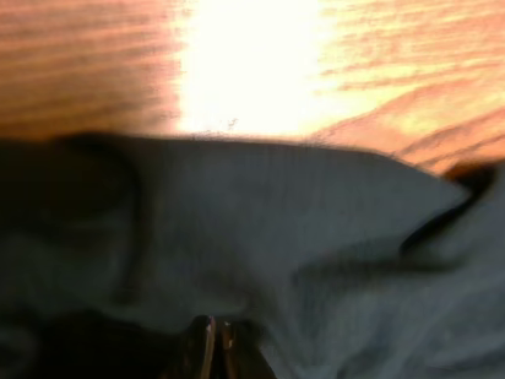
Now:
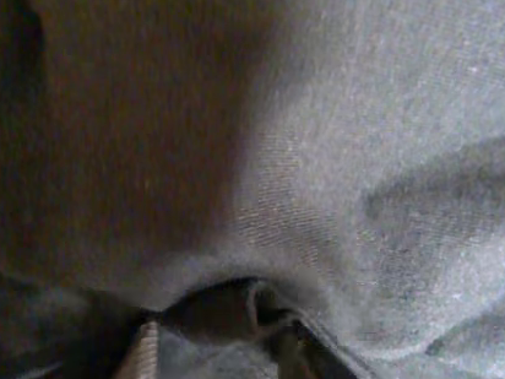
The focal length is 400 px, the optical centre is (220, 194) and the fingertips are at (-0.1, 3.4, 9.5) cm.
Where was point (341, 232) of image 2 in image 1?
[278, 294]
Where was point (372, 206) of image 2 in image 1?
[294, 279]
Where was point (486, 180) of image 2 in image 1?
[353, 265]
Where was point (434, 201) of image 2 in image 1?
[325, 277]
